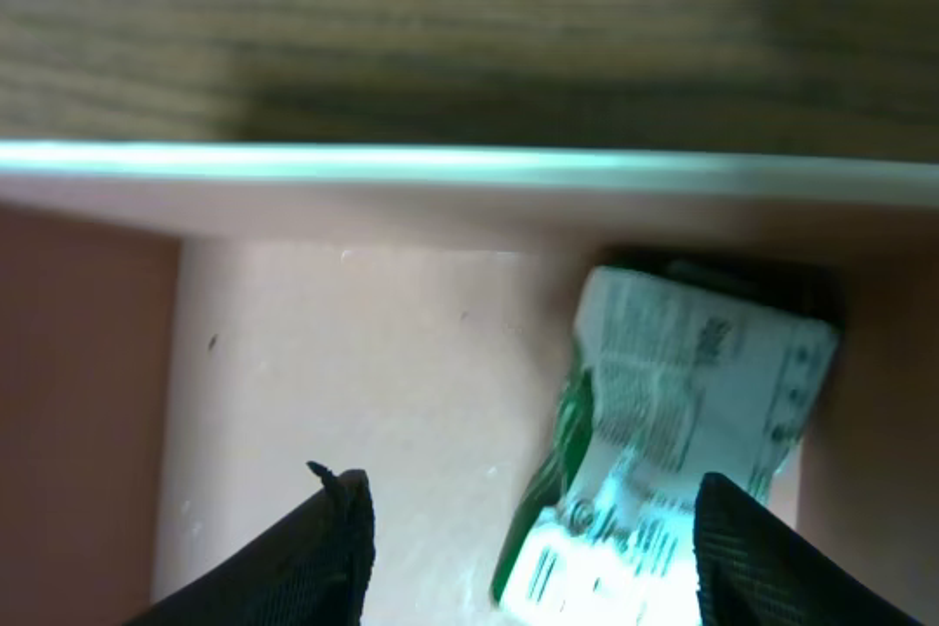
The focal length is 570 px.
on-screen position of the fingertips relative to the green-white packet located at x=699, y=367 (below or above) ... below
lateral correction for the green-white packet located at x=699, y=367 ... right
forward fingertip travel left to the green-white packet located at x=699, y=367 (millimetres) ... 34
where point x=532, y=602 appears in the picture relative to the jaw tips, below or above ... below
